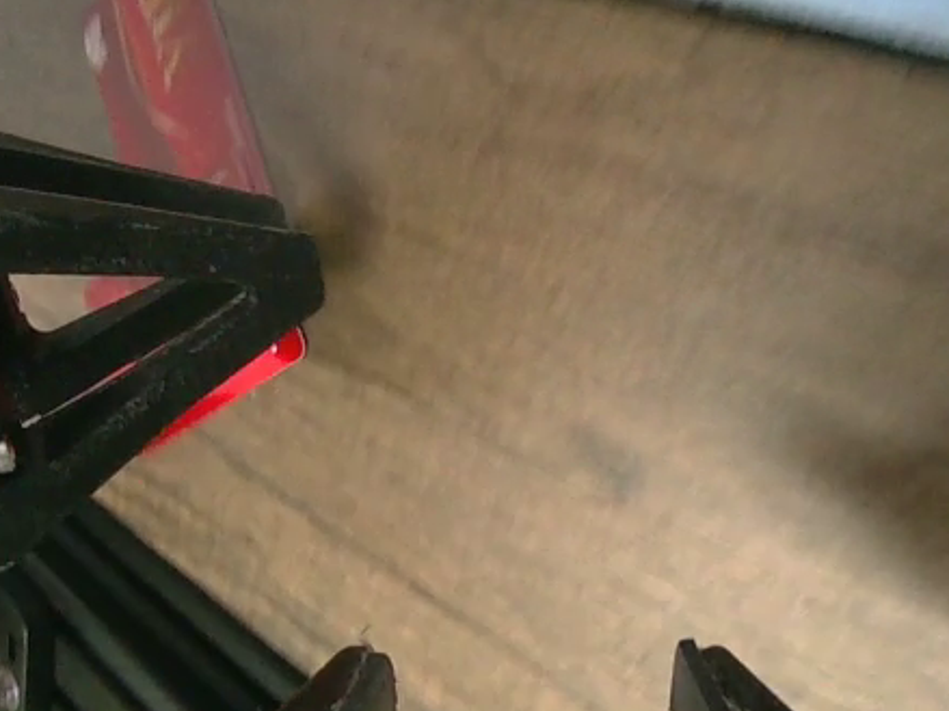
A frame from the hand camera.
How much space is there between your fingertips and the red credit card seen at (156, 42) (millimeters)? Tell me briefly.
About 194 mm from the red credit card seen at (156, 42).

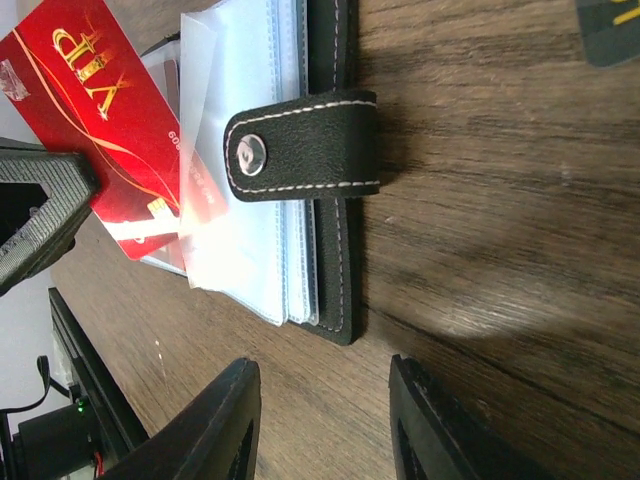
How much space is there between your fingertips and the dark grey card marked VIP (millimeters)? Tell me briefly.
About 88 mm from the dark grey card marked VIP.

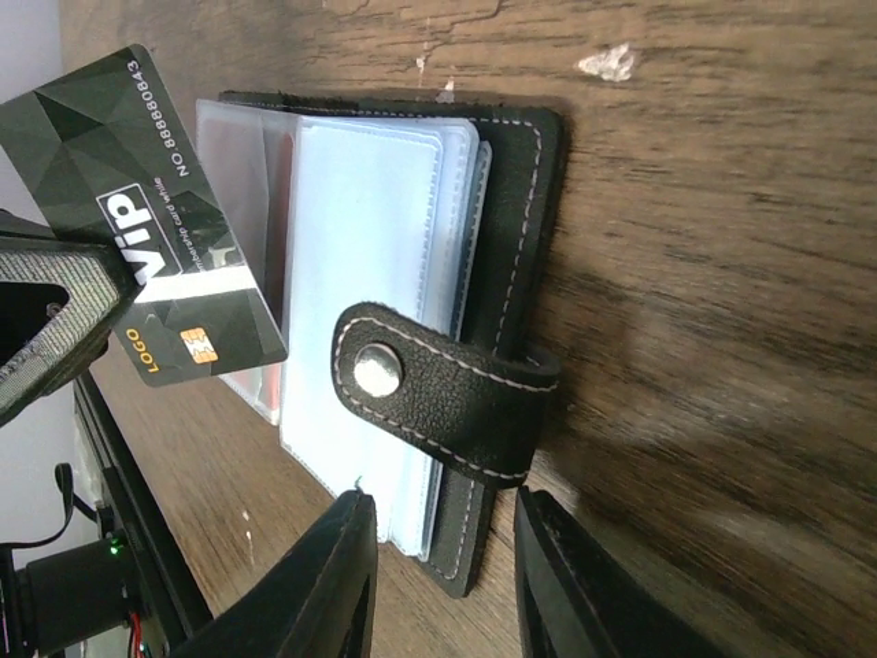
How much space is there between your fingertips and the black card holder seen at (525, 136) (millimeters)? Tell me briefly.
About 70 mm from the black card holder.

